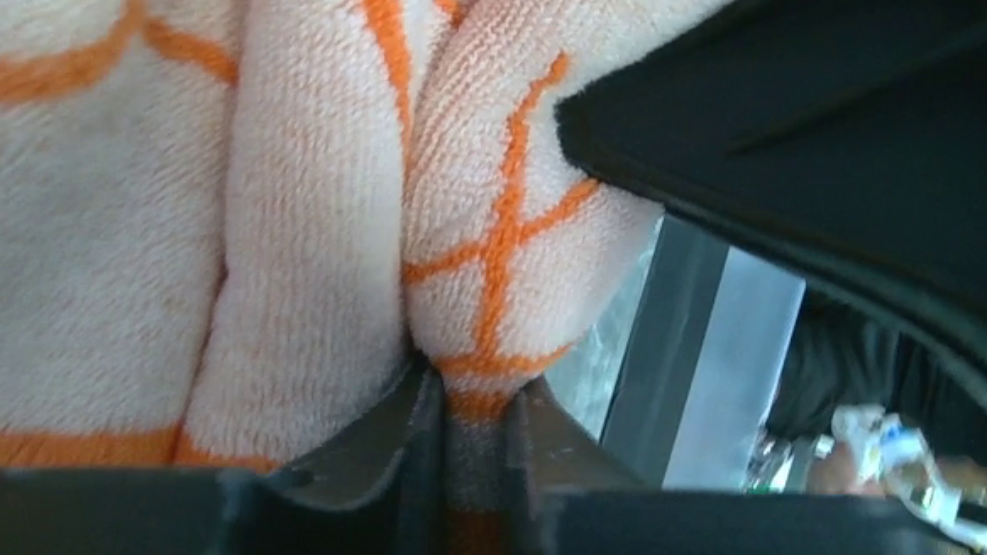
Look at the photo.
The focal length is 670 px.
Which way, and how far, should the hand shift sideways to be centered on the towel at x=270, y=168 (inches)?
I need to move sideways to line up with the towel at x=270, y=168, and the move is 1.3 inches left.
